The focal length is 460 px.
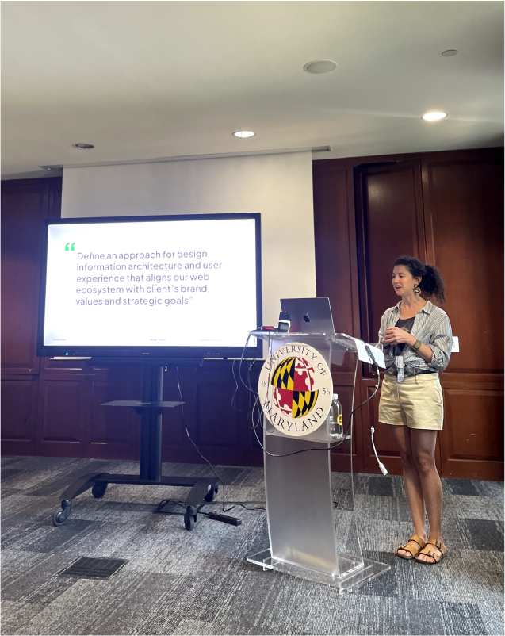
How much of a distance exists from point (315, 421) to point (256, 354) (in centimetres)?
116

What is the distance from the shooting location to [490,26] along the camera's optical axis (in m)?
2.35

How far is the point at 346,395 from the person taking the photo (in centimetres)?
392

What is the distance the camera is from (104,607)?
182 cm

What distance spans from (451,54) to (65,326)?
9.70ft

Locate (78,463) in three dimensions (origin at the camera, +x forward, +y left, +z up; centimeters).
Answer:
(412, 154, -129)

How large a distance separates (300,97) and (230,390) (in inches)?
93.3

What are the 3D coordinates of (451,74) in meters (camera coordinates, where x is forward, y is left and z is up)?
(2.79, -1.20, 1.46)

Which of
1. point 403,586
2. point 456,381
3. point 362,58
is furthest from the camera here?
point 456,381

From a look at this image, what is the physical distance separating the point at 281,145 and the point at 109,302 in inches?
75.6

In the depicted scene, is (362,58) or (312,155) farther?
(312,155)

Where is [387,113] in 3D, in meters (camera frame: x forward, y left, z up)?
(3.29, -0.95, 1.45)

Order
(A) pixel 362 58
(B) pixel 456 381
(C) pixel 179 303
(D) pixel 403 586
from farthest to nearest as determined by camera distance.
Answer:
(B) pixel 456 381 → (C) pixel 179 303 → (A) pixel 362 58 → (D) pixel 403 586

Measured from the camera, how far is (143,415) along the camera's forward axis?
3.10m

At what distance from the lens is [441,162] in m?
3.95

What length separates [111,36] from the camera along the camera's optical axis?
242 centimetres

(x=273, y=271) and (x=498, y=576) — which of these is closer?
(x=498, y=576)

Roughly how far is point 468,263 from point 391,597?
9.20 feet

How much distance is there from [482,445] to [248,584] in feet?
8.27

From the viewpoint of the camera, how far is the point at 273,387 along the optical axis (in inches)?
82.0

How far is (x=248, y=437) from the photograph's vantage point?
3996 mm

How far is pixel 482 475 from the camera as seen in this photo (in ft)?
12.1
